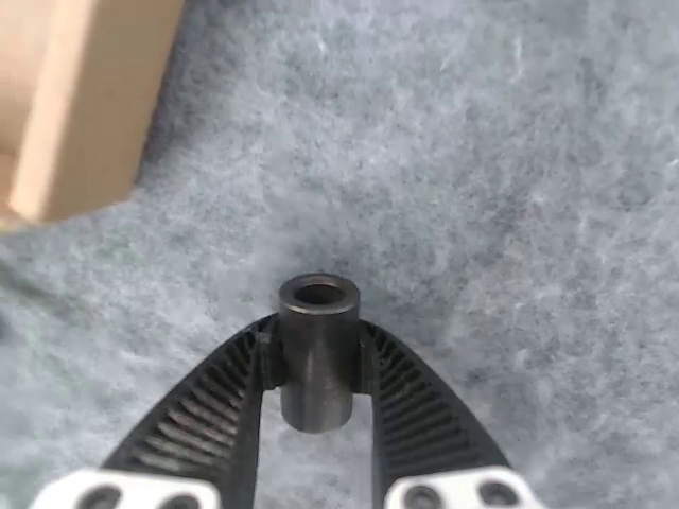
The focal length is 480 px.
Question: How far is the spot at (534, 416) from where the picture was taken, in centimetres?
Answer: Approximately 13.1 centimetres

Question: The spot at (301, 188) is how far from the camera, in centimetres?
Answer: Approximately 12.3 centimetres

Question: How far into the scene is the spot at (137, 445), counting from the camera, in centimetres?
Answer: Approximately 8.4 centimetres

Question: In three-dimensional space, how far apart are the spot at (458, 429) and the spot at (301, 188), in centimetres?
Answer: Approximately 6.8 centimetres

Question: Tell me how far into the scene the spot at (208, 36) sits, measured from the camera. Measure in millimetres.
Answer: Approximately 116 millimetres

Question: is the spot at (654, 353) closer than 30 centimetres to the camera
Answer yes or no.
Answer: Yes

